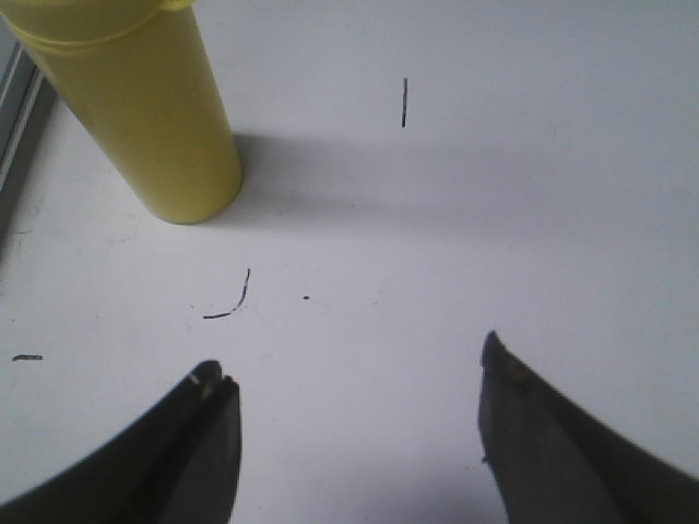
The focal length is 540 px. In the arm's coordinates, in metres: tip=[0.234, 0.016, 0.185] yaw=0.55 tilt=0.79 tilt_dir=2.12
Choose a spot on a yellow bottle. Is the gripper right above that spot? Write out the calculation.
Yellow bottle: pixel (125, 60)
Spot straight below the gripper: (360, 455)
Error right in the picture ≈ -0.081 m
Error up in the picture ≈ 0.124 m
Picture right, in the arm's axes = (cos(yaw), sin(yaw)) = (cos(0.55), sin(0.55)) = (0.853, 0.523)
Picture up, in the arm's axes = (-sin(yaw), cos(yaw)) = (-0.523, 0.853)
Move = error right × picture right + error up × picture up = -0.081 × (0.853, 0.523) + 0.124 × (-0.523, 0.853) = (-0.134, 0.063) m
Goal = tip + move = (0.234, 0.016) + (-0.134, 0.063) = (0.100, 0.079) m
Distance to move = √((-0.134)² + 0.063²) = 0.148 m
Lined up (within 0.02 m)? 0.148 ≥ 0.02, so no
